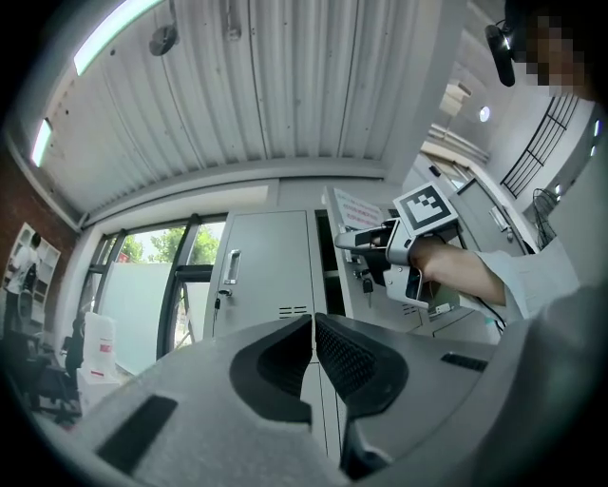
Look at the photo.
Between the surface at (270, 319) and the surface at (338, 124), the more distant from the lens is the surface at (338, 124).
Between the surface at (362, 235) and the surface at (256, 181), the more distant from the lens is the surface at (256, 181).
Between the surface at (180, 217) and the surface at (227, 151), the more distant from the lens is the surface at (180, 217).
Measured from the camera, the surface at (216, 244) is 130.0 cm away.
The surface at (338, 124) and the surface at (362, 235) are 137.0 cm apart.
